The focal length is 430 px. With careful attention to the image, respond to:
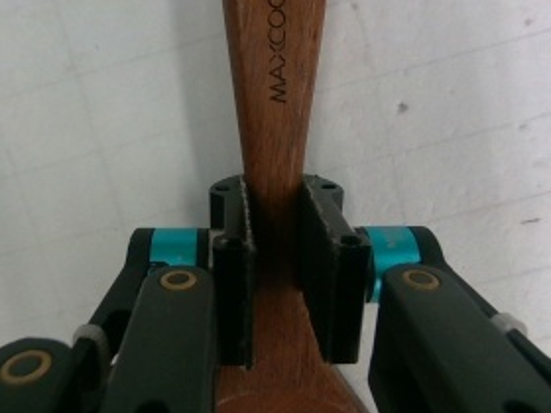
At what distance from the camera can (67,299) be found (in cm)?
10.9

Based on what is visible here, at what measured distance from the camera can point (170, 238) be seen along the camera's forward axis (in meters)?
0.081

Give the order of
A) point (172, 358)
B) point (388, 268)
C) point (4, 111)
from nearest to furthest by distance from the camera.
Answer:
point (172, 358)
point (388, 268)
point (4, 111)

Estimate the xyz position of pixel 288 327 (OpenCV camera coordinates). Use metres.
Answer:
(0.002, 0.026, 0.092)

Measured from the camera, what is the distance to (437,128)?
0.358 ft

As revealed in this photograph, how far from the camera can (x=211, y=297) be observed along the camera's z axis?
0.065m

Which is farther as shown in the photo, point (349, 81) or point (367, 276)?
point (349, 81)

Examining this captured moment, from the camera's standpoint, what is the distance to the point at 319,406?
0.306 ft

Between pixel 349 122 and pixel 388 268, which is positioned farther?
pixel 349 122

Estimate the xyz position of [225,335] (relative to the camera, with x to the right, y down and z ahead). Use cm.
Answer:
(-0.9, 2.3, 7.6)

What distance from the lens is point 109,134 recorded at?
102 mm

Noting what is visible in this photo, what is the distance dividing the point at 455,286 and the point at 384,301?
0.037ft

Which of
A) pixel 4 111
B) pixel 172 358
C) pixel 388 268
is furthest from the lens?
pixel 4 111

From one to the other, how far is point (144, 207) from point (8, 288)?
4.4 centimetres

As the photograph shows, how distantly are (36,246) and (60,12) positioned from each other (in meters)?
0.059

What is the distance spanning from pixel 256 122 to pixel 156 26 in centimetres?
3.8

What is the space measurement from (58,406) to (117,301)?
2.3 centimetres

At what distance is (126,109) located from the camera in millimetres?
101

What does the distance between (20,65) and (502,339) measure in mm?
112

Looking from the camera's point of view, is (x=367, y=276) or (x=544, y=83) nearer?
(x=367, y=276)

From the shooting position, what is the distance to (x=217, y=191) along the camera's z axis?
0.284ft

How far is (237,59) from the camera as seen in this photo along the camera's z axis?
0.082 m

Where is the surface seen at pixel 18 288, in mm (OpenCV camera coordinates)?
(-69, 22, 107)
